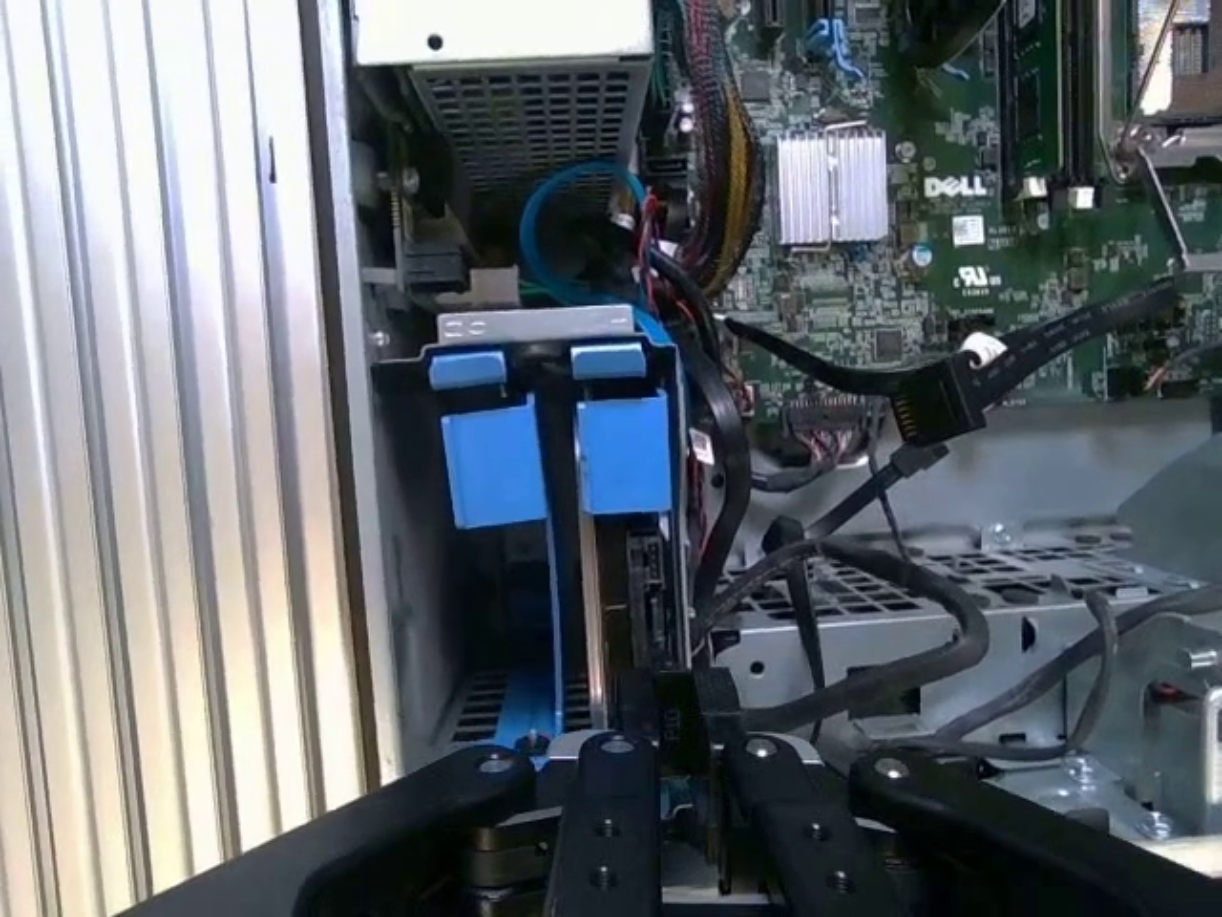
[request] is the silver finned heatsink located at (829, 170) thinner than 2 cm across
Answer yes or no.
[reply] no
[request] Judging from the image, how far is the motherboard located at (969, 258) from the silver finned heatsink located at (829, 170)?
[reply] 7.0 cm
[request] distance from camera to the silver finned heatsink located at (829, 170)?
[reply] 29.6 cm
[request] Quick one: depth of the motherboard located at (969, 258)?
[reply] 30.9 cm
